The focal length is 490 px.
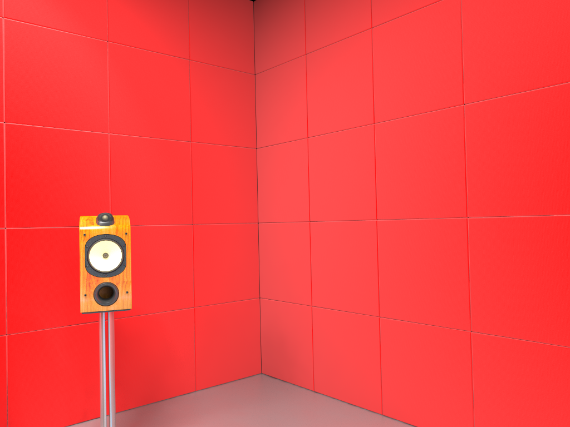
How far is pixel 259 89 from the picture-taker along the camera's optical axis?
10.8 feet

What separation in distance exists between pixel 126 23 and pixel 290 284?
1.78 metres

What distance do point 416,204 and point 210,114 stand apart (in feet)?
4.68

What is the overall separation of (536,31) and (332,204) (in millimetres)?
1293

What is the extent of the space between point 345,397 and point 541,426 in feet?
3.43

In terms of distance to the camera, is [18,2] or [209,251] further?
[209,251]

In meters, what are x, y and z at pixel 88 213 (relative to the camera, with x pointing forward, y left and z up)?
(2.57, 1.02, 0.00)

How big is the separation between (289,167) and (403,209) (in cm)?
89

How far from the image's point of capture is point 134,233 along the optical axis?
2731 mm

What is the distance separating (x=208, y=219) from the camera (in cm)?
305

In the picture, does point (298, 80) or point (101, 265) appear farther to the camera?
point (298, 80)

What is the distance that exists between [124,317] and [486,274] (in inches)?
72.7

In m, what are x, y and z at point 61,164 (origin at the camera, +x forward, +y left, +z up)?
(2.49, 1.13, 0.25)

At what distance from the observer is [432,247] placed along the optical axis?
2.30 metres

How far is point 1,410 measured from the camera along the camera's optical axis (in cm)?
228

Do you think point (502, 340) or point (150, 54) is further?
point (150, 54)

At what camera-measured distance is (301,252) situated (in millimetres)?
2981

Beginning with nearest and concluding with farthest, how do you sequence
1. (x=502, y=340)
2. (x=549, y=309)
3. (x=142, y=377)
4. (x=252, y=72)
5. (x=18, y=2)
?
(x=549, y=309)
(x=502, y=340)
(x=18, y=2)
(x=142, y=377)
(x=252, y=72)

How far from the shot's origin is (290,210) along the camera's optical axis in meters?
3.05

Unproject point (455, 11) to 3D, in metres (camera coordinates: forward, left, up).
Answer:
(2.21, -0.76, 0.90)

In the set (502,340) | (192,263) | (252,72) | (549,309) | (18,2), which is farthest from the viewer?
(252,72)

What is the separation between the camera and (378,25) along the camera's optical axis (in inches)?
99.8

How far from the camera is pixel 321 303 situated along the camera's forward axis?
2853 mm
